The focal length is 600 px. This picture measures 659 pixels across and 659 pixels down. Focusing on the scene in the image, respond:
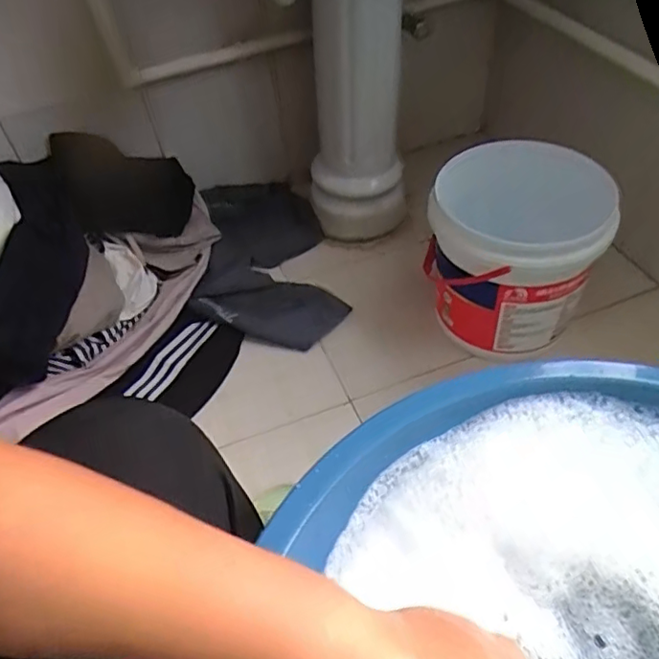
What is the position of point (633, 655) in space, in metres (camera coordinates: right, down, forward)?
(0.188, 0.201, 0.369)

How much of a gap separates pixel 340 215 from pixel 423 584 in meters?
0.86

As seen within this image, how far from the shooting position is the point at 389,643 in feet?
0.90

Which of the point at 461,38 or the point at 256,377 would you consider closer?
the point at 256,377

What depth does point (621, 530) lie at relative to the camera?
15.80 inches

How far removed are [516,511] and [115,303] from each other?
2.645ft

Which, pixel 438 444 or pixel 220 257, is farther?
pixel 220 257

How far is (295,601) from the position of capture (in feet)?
0.90

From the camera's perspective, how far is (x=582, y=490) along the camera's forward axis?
0.41 metres

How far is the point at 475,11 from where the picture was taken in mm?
1128

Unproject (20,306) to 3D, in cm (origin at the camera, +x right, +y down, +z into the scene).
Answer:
(-46.8, -3.6, 90.6)

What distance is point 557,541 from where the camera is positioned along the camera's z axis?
398mm

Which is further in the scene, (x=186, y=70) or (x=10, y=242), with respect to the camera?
(x=186, y=70)

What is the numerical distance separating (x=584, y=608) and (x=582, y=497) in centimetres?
7.0

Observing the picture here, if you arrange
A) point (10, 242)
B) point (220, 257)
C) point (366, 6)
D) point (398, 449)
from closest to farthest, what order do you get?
point (398, 449)
point (10, 242)
point (366, 6)
point (220, 257)

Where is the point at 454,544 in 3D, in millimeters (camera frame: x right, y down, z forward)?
(83, 142, 396)

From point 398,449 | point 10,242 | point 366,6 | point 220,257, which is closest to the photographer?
point 398,449

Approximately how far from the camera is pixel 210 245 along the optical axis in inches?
44.11

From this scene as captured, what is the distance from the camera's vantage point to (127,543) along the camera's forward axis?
0.27m

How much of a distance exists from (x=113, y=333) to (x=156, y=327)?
0.231 feet

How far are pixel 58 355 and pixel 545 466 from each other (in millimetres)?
792

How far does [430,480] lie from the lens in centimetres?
41.9
